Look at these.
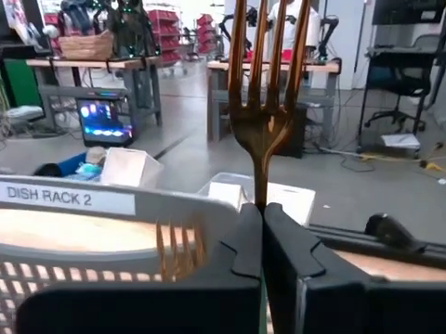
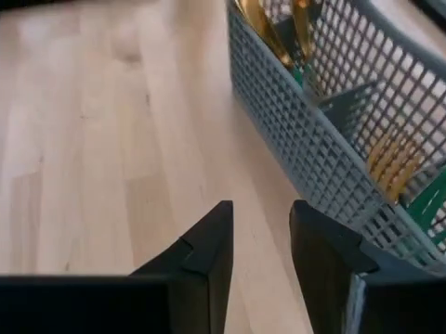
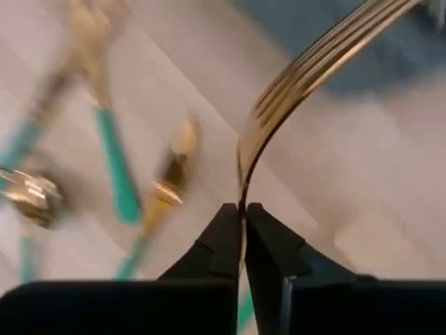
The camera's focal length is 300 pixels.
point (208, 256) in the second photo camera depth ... 0.07 m
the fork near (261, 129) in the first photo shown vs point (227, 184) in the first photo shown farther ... point (227, 184) in the first photo shown
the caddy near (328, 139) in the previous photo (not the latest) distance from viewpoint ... 0.24 m
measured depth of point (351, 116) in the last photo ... 0.24 m
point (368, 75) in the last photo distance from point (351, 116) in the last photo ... 0.03 m
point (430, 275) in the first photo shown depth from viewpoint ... 0.37 m
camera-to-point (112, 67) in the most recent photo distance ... 0.25 m
